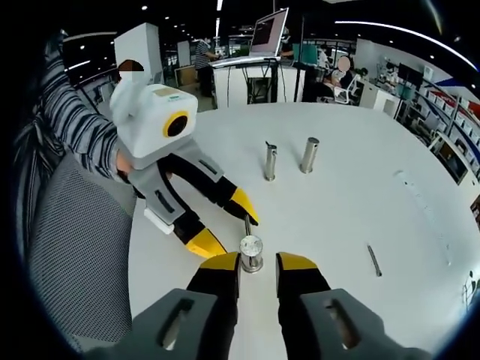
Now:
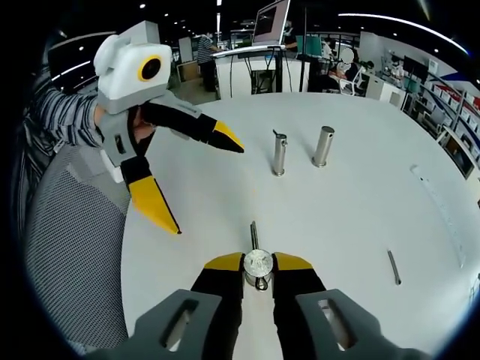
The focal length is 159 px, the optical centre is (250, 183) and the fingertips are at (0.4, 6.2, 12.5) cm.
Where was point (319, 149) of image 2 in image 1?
[306, 158]
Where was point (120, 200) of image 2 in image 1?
[127, 204]
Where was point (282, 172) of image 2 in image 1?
[273, 177]
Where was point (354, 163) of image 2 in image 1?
[339, 170]
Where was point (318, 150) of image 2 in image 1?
[305, 158]
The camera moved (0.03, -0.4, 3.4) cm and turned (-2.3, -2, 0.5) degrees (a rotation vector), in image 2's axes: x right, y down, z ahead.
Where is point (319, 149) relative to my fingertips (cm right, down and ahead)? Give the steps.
Match in image 1: (306, 158)
Lens distortion: small
Without the rotation = (306, 158) rotated by (2.3, 2, -0.5) degrees = (313, 151)
Parallax in x = 313 − 319 = -6 px, too small to triangulate
Depth ≈ 21.6 cm
Right of the camera ≈ 10.3 cm
Down from the camera ≈ -5.0 cm
Offset = (right, down, depth) − fingertips = (10.3, -5.0, 21.6) − (0.4, 6.2, 12.5) = (9.9, -11.2, 9.1) cm
Is that point where the fingertips would close? no
